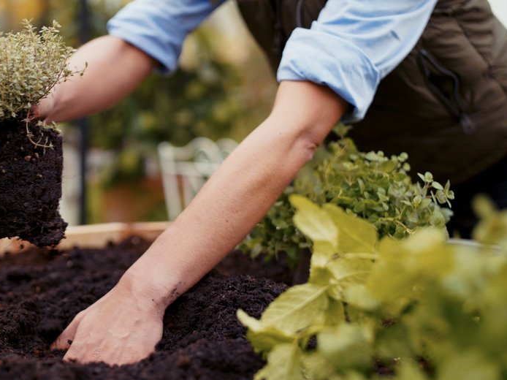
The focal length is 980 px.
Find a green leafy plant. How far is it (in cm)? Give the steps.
Location: (356, 196)
Edges: (240, 244), (448, 181)
Span in the image = sqrt((448 - 240)^2 + (244 - 181)^2) = 217 px
True span: about 26.2 cm
Distance = focal length * true span / span in the image = 980 * 26.2 / 217 = 118.3 cm
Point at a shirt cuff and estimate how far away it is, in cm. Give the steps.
Location: (331, 68)
Edges: (287, 42), (374, 94)
Span in the image = sqrt((374 - 287)^2 + (94 - 42)^2) = 101 px
True span: about 11.2 cm
Distance = focal length * true span / span in the image = 980 * 11.2 / 101 = 108.7 cm
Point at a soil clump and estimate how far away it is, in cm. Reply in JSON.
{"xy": [9, 180], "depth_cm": 103.6}
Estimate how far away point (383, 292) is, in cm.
80.6
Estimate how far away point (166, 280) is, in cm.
105.5
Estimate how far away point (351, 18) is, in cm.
109.5
